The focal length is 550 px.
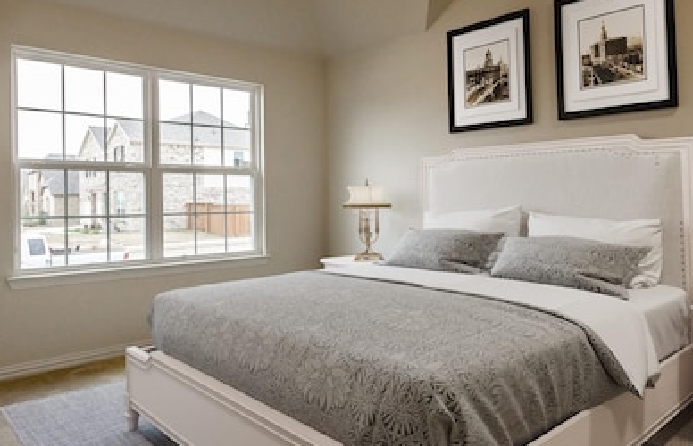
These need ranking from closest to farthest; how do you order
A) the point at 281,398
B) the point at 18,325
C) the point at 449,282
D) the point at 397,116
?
the point at 281,398
the point at 449,282
the point at 18,325
the point at 397,116

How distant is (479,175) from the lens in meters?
3.78

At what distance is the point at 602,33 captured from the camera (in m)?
3.15

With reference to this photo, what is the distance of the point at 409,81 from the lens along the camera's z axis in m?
4.38

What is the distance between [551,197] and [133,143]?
3031mm

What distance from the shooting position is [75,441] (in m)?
2.68

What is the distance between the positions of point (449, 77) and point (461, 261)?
159cm

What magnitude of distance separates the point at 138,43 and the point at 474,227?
2.79m

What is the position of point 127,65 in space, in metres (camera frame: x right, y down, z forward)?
(-1.61, -1.17, 4.06)

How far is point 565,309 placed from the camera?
2.09 metres

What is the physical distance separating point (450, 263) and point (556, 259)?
633 millimetres

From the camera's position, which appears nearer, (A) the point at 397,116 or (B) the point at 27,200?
(B) the point at 27,200

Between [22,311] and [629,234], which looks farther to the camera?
[22,311]

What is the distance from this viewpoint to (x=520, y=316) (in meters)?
2.03

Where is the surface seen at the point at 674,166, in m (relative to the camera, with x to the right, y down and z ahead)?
(1.77, -0.30, 2.89)

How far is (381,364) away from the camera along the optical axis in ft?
5.30

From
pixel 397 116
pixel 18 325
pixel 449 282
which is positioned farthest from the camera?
pixel 397 116

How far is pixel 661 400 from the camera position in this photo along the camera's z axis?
94.7 inches

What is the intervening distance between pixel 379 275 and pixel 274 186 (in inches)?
86.0

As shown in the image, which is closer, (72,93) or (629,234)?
(629,234)

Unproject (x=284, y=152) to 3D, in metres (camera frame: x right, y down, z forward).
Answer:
(-0.55, -0.64, 4.96)

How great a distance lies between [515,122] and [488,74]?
409 millimetres

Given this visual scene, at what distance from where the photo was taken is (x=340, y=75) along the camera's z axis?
5035 mm
